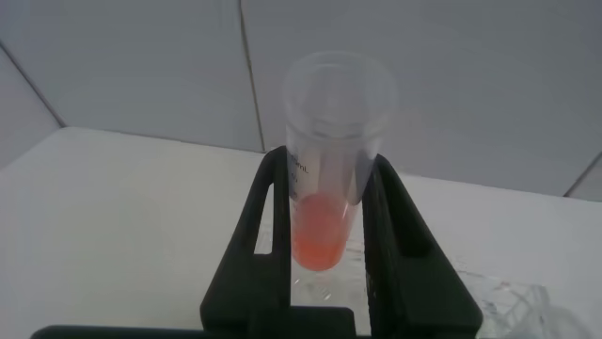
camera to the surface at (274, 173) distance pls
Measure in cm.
11.3
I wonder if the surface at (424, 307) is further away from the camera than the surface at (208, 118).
No
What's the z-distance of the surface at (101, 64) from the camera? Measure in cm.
41.9
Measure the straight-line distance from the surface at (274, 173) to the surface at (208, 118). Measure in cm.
35.1
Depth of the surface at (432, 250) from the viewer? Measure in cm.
8.1
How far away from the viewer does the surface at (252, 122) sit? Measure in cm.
42.1
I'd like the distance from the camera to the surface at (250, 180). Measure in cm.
41.7
